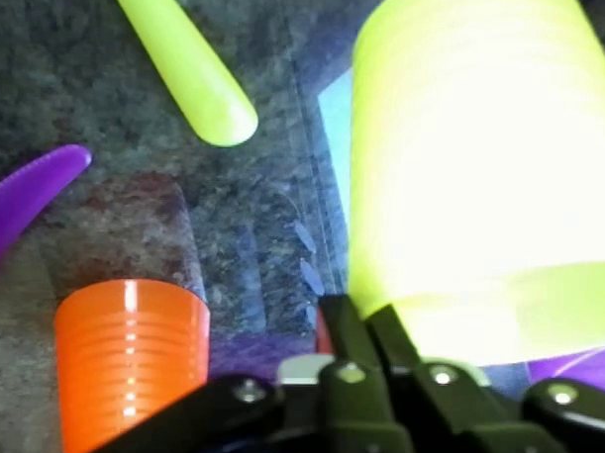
the lime toy knife near (165, 34) camera range - 22 cm
greater camera distance (the lime tumbler near (502, 138), point (238, 450)) - The lime tumbler near (502, 138)
the lime toy knife near (165, 34) to the lime tumbler near (502, 138) straight line - 11 cm
point (297, 11) to point (453, 291) straight line - 10 cm
point (424, 378) distance to camera - 13 cm
point (526, 243) or point (78, 283) in front - Point (526, 243)
